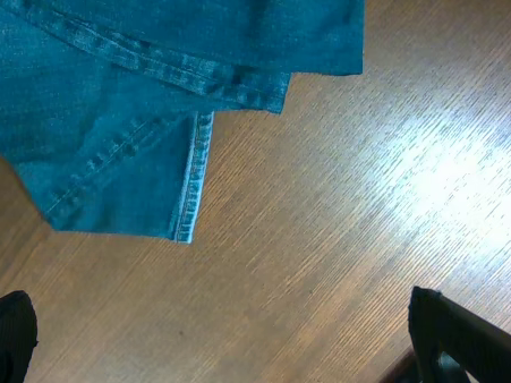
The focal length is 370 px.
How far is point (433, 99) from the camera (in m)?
0.282
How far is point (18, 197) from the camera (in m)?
0.295
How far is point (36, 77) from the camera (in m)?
0.212
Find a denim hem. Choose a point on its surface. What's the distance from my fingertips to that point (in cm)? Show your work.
Where the fingertips would meet: pixel (208, 313), depth ≈ 9.5 cm
Denim hem: pixel (192, 195), depth ≈ 28.5 cm
Forward = object depth − fingertip depth = 28.5 − 9.5 = 19.0 cm
Right of the fingertips ≈ -1.3 cm
Down from the fingertips ≈ -2.1 cm
Distance = √(forward² + right² + down²) = √(19.0² + (-1.3)² + (-2.1)²) = 19.2 cm
